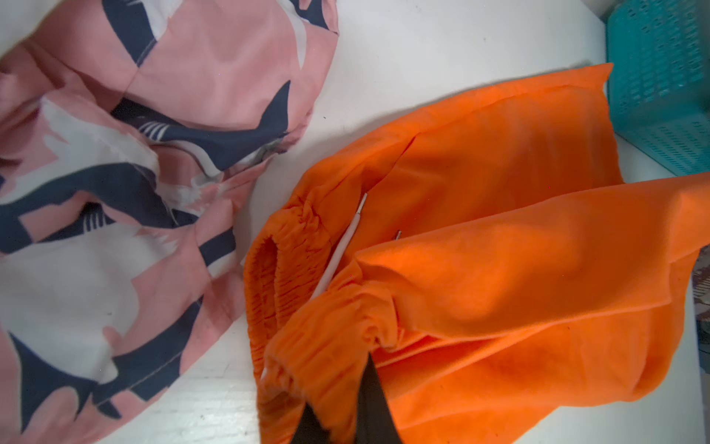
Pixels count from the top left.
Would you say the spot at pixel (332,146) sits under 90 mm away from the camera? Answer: no
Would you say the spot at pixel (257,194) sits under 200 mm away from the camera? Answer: yes
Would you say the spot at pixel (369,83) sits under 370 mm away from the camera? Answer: yes
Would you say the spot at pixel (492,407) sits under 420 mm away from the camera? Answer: yes
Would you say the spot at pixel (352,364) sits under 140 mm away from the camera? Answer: yes
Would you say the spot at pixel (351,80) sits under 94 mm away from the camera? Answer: no
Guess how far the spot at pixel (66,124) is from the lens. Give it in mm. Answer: 92 mm
